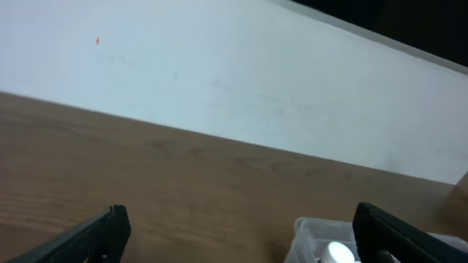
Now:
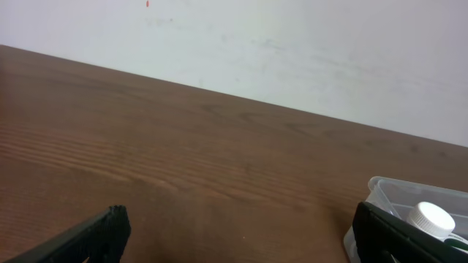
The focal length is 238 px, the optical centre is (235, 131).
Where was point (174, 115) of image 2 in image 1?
[122, 154]
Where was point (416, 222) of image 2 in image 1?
[327, 261]
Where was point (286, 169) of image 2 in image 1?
[230, 207]
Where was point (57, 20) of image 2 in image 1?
out of view
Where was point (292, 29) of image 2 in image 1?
[238, 71]
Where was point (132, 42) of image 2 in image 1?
[80, 78]
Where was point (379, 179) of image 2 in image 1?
[303, 220]
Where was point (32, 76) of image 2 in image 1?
out of view
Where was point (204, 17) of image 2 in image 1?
[155, 58]
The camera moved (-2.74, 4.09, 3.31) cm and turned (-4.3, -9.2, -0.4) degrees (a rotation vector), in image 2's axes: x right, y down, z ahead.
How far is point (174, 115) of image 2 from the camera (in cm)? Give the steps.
In image 1: (122, 154)
Lens distortion: small
With the camera's turn undone = (122, 154) rotated by (4.3, 9.2, 0.4) degrees = (166, 135)
Parallax in y = 135 - 115 = 20 px
Pixels from centre = 135 - 131 = 4 px
Depth = (focal length * move down - pixels from centre * move ahead) / parallax = (238 * 4.09 - 4 * 3.31) / 20 = (973.42 - 13.24) / 20 = 960.18 / 20 = 48.0 cm
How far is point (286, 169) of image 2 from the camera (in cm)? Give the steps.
In image 1: (230, 207)
Lens distortion: small
With the camera's turn undone = (230, 207) rotated by (4.3, 9.2, 0.4) degrees = (268, 188)
Parallax in y = 188 - 169 = 19 px
Pixels from centre = 188 - 131 = 57 px
Depth = (focal length * move down - pixels from centre * move ahead) / parallax = (238 * 4.09 - 57 * 3.31) / 19 = (973.42 - 188.67) / 19 = 784.75 / 19 = 41.3 cm
